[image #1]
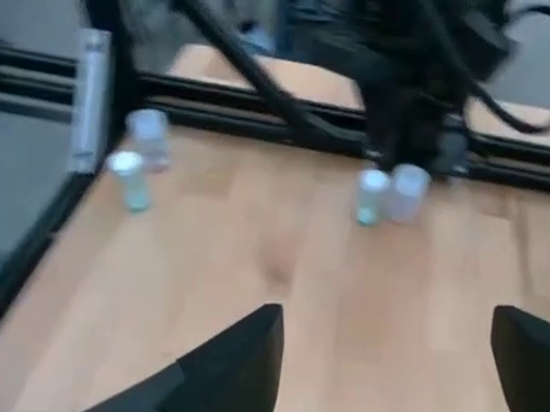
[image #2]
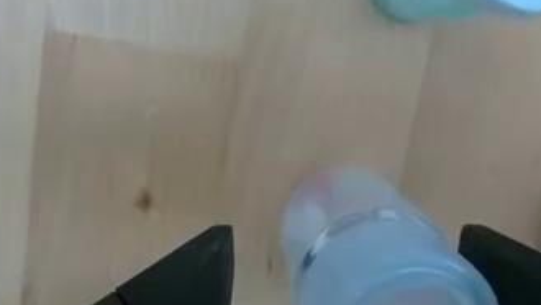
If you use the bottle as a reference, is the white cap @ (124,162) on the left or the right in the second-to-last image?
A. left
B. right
A
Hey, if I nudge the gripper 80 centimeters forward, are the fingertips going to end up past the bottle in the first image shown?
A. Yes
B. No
A
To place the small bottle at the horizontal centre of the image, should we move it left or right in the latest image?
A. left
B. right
A
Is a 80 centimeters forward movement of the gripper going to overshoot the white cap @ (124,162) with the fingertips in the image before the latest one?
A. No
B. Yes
B
